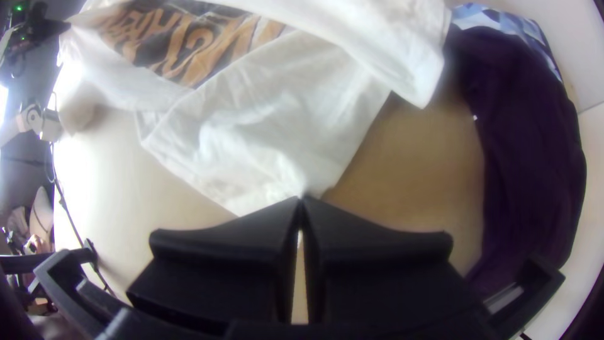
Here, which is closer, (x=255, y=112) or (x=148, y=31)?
(x=255, y=112)

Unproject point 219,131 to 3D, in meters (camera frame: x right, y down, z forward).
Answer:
(-0.068, -0.010, 0.168)

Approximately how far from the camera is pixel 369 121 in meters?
0.17

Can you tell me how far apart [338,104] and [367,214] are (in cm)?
9.1

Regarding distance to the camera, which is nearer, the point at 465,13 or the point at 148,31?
the point at 465,13

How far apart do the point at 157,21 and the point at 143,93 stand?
11.8 cm

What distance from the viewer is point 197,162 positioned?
0.560 feet

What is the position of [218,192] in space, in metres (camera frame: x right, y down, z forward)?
(-0.073, 0.042, 0.173)

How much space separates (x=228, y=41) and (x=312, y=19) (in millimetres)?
88

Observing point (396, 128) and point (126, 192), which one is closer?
point (396, 128)

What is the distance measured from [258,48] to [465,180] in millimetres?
223

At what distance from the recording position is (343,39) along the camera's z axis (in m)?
0.16

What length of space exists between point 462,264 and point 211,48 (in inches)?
13.04

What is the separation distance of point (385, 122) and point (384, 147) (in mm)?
21

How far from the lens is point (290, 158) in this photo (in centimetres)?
15.5

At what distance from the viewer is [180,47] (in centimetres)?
20.1

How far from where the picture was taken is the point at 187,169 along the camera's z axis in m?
0.17

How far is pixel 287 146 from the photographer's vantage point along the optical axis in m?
0.16

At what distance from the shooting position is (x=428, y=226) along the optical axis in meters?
0.15

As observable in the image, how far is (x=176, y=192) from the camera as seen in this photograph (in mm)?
187

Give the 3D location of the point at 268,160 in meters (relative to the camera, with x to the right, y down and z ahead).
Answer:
(-0.024, 0.012, 0.156)
